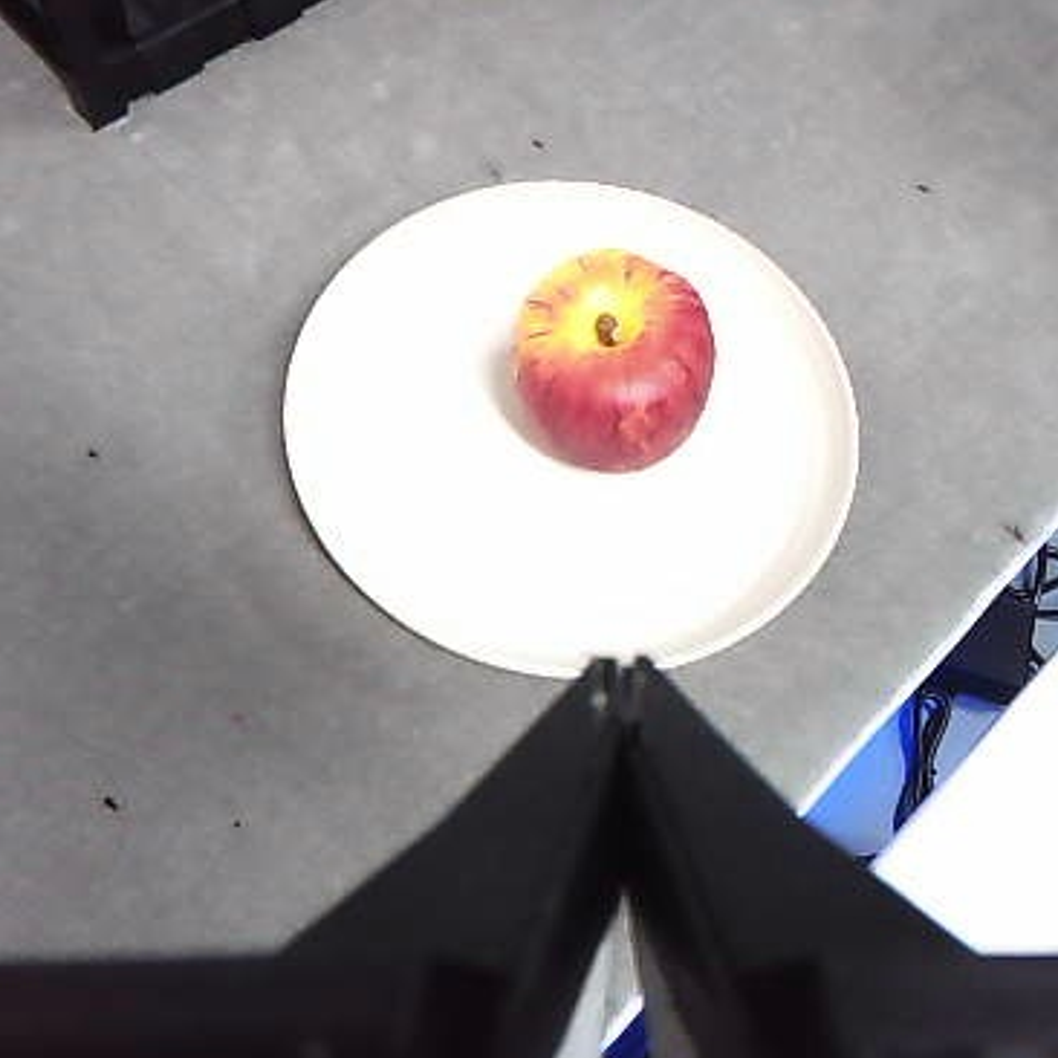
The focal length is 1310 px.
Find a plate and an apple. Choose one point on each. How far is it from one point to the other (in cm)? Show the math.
Plate: at (524, 562), depth ~ 44.9 cm
Apple: at (614, 333), depth ~ 45.1 cm
Offset across the image ~ 8.4 cm
Depth offset = 45.1 - 44.9 = 0.2 cm
Distance = sqrt(offset across the image**2 + depth offset**2) = sqrt(8.4**2 + 0.2**2) = 8.4 cm
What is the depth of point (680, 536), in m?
0.461
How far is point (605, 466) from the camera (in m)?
0.462
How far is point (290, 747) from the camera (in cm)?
41.7
